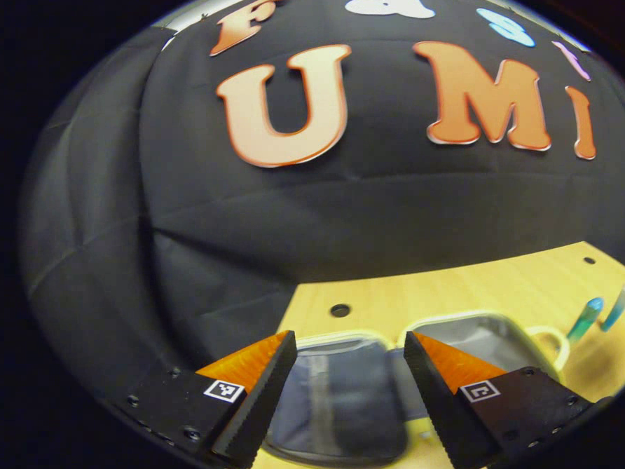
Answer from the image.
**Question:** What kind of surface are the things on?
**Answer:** A light wooden tabletop

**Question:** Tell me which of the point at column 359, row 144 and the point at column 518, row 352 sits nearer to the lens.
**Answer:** the point at column 518, row 352

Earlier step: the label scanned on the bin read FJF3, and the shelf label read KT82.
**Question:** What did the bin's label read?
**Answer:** FJF3

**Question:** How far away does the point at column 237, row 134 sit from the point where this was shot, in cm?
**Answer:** 45.4 cm

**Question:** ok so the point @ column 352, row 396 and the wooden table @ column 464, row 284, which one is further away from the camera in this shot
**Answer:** the wooden table

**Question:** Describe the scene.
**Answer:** A gripper with two dark fingers and orange parts reaches over a light wooden table holding tray-like containers, one with dark fabric-like contents. Behind the table hangs a black cloth with large letters on it, including an orange U and M. A couple of blue-green objects stand at the right side of the table.

